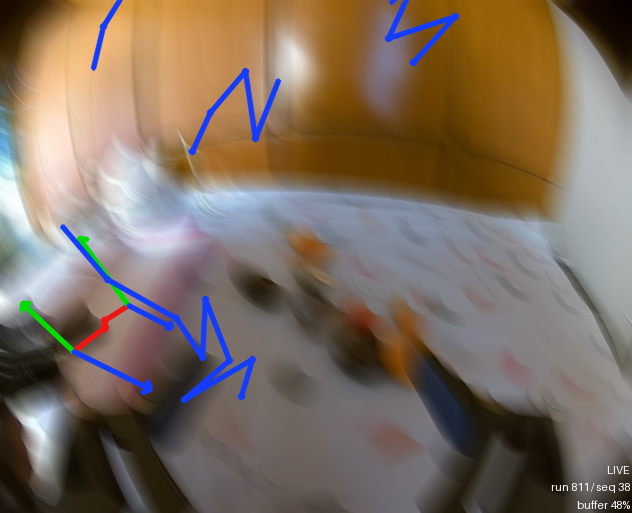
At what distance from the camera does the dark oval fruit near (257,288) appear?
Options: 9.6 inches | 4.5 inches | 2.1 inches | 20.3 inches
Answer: 9.6 inches
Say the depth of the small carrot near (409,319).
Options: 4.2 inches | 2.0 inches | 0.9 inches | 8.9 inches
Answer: 8.9 inches
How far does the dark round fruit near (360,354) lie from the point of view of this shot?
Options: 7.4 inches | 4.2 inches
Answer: 7.4 inches
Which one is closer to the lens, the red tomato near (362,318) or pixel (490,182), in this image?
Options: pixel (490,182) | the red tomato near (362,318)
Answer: the red tomato near (362,318)
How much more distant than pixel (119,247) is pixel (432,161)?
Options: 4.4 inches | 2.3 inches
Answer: 4.4 inches
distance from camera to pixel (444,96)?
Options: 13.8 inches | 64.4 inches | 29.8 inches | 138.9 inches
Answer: 13.8 inches
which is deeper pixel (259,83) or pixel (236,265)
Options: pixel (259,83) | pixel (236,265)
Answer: pixel (259,83)
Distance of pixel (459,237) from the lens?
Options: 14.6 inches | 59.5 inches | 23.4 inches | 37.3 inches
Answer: 14.6 inches
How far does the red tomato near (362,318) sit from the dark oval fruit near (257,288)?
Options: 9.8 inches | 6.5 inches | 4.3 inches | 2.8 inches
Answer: 4.3 inches
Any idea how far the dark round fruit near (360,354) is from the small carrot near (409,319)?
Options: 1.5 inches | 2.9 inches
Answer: 2.9 inches
